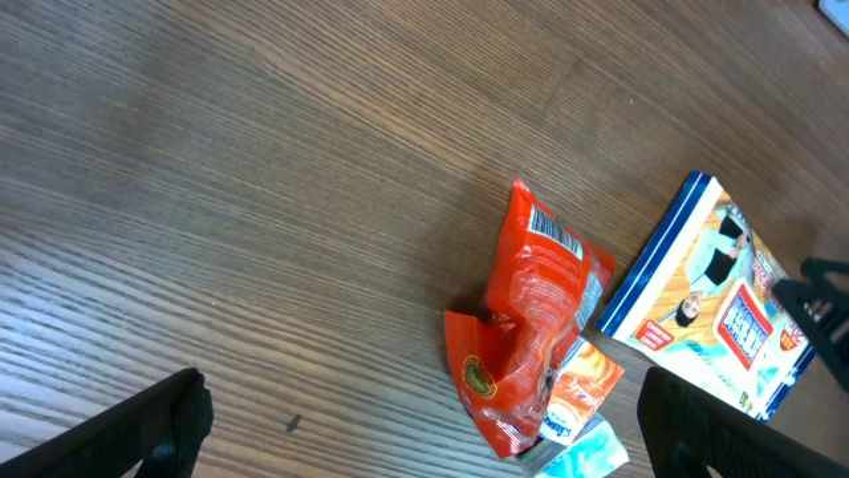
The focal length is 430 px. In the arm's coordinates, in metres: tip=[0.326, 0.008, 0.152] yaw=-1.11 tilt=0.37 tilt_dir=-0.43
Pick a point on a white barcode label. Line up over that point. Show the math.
White barcode label: at (544, 226)
Where the gripper would land: (342, 235)
Error right in the picture ≈ 0.113 m
Error up in the picture ≈ 0.007 m
Picture right, in the arm's axes = (cos(yaw), sin(yaw)) = (cos(-1.11), sin(-1.11)) = (0.445, -0.896)
Picture up, in the arm's axes = (-sin(yaw), cos(yaw)) = (0.896, 0.445)
Move = error right × picture right + error up × picture up = 0.113 × (0.445, -0.896) + 0.007 × (0.896, 0.445) = (0.057, -0.098) m
Target = tip + move = (0.326, 0.008) + (0.057, -0.098) = (0.383, -0.090) m
Length of the move = √(0.057² + (-0.098)²) = 0.113 m
Lined up before moving (within 0.02 m)? 0.113 ≥ 0.02, so no
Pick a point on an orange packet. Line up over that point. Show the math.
Orange packet: at (590, 372)
Where the gripper would land: (342, 235)
Error right in the picture ≈ 0.163 m
Error up in the picture ≈ -0.100 m
Picture right, in the arm's axes = (cos(yaw), sin(yaw)) = (cos(-1.11), sin(-1.11)) = (0.445, -0.896)
Picture up, in the arm's axes = (-sin(yaw), cos(yaw)) = (0.896, 0.445)
Move = error right × picture right + error up × picture up = 0.163 × (0.445, -0.896) + (-0.100) × (0.896, 0.445) = (-0.017, -0.191) m
Target = tip + move = (0.326, 0.008) + (-0.017, -0.191) = (0.309, -0.183) m
Length of the move = √((-0.017)² + (-0.191)²) = 0.192 m
Lined up before moving (within 0.02 m)? 0.192 ≥ 0.02, so no
